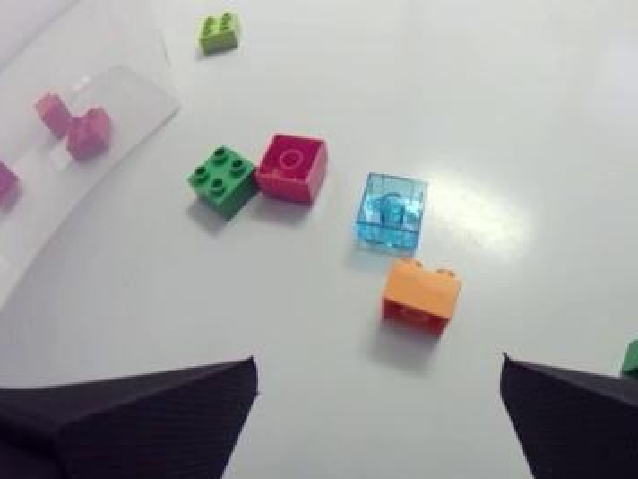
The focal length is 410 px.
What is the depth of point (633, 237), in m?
0.22
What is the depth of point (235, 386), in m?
0.09
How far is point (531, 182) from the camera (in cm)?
23.8
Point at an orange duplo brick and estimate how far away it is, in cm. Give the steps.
Pixel: (420, 293)
Edge pixels: (386, 285), (453, 305)
Apparent size = √((453 - 386)² + (305 - 285)²) = 70 px
Actual size ≈ 3.0 cm
Depth = focal length · actual size / apparent size = 410 · 3.0 / 70 = 17.6 cm
